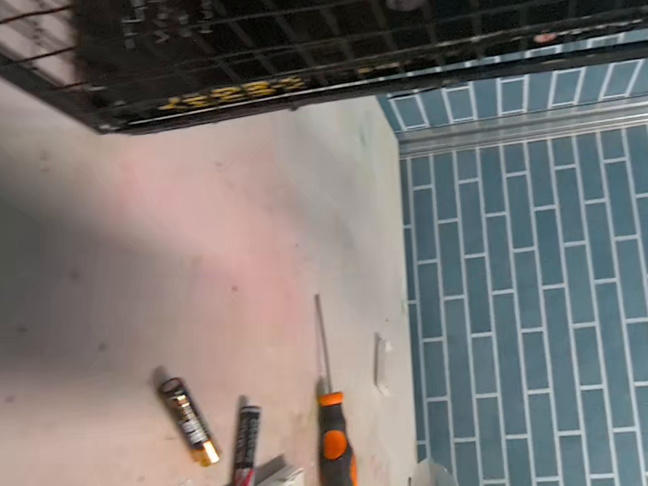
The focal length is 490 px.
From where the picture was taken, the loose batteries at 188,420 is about 23.0 cm away.
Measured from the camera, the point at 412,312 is 81.0 cm away.
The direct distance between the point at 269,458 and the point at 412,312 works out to 53.7 cm.
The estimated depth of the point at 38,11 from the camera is 19.8 cm.
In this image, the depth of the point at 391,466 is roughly 55.8 cm.
